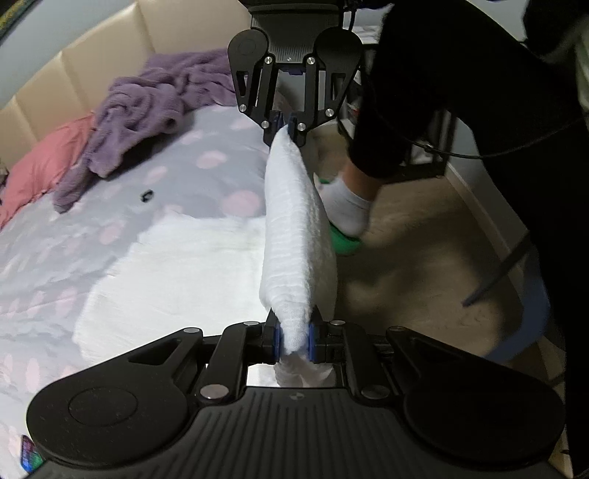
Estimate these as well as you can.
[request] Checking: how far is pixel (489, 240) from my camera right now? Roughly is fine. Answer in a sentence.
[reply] The camera sees pixel (489, 240) at a depth of 89 cm.
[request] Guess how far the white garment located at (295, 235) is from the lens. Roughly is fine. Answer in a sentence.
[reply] The z-distance from the camera to the white garment located at (295, 235) is 16 cm.
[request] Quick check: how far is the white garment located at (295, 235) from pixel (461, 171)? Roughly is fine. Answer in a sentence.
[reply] Pixel (461, 171) lies at a distance from the white garment located at (295, 235) of about 116 cm.
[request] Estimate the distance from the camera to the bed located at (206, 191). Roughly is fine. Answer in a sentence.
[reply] The bed located at (206, 191) lies at roughly 49 cm from the camera.
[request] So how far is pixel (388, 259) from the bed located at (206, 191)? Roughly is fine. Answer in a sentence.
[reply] The distance of pixel (388, 259) from the bed located at (206, 191) is about 65 cm.
